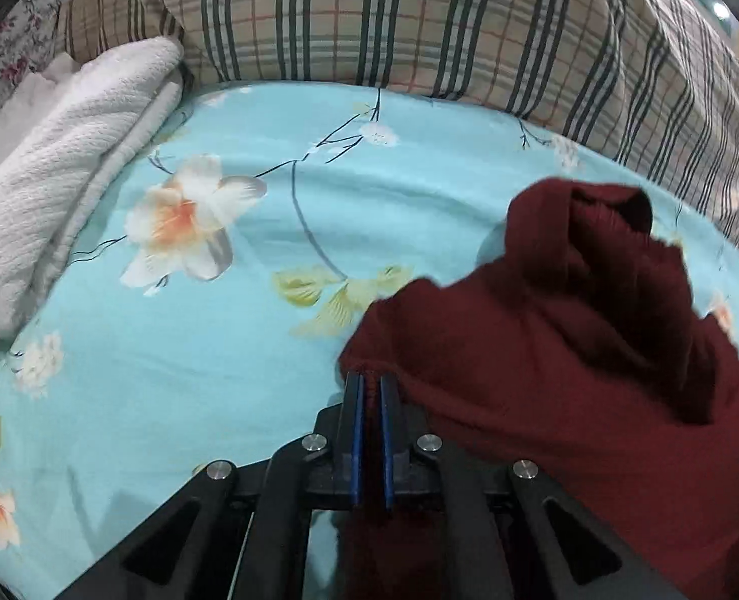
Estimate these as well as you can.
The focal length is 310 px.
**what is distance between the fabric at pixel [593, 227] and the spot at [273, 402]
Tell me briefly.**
Roughly 17.8 cm in a straight line.

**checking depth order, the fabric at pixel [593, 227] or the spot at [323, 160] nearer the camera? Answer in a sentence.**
The nearer one is the fabric at pixel [593, 227].

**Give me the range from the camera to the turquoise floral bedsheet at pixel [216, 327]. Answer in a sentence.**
The depth is 13.4 cm.

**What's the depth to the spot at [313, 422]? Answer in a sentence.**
It's 11.6 cm away.

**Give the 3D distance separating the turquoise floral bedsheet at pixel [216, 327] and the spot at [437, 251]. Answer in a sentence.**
They're about 12.6 cm apart.

